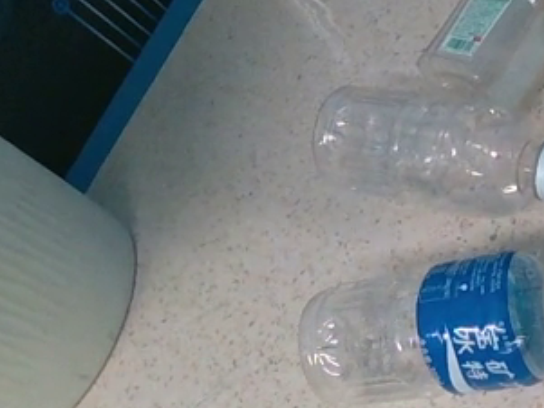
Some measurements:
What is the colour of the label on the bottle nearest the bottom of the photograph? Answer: The label is blue with white markings.
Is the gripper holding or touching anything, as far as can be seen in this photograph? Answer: No object is visibly being held or touched by a gripper in this photograph.
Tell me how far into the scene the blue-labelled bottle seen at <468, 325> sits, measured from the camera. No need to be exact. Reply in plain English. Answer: I'd estimate 304 mm.
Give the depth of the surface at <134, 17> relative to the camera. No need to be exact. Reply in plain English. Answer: I'd say 817 mm.
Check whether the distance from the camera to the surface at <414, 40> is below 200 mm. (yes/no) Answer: no
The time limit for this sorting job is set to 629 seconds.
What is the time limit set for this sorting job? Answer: 629 seconds.
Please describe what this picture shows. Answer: The picture shows transparent plastic bottles lying on a pale speckled surface, with a pale rounded object at the left and a dark panel with a blue border at the upper left.
